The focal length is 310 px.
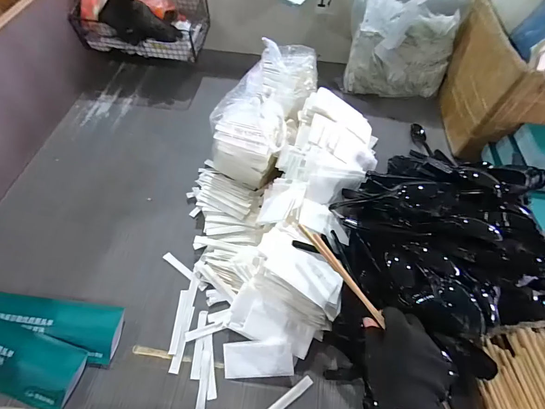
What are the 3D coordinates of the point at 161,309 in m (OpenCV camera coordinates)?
(-0.171, 0.161, 0.484)

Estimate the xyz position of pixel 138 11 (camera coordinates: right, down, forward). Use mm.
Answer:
(-286, -412, 672)

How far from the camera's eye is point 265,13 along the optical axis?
30.07 inches

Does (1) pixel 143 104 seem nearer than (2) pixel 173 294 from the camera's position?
No

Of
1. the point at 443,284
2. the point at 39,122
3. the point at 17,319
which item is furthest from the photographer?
the point at 39,122

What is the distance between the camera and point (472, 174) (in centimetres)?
45.9

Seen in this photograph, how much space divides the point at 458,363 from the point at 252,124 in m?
0.47

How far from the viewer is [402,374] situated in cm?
33.5

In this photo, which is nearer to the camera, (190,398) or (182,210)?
(190,398)

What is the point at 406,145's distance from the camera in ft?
2.32

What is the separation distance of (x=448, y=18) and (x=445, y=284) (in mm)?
576

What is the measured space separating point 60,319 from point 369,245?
0.46 metres

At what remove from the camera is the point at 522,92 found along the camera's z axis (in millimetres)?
530

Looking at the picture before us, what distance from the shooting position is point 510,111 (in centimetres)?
56.4

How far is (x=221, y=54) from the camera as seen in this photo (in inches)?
31.79

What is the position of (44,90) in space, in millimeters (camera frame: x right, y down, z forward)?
(-468, -233, 646)

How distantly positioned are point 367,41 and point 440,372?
644 millimetres

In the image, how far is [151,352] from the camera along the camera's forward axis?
0.45 metres

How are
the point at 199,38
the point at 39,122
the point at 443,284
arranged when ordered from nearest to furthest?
the point at 443,284 → the point at 39,122 → the point at 199,38

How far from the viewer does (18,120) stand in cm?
60.0

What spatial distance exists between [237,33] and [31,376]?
0.79 meters

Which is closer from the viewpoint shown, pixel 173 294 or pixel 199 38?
pixel 173 294

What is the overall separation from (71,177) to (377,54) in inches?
27.16
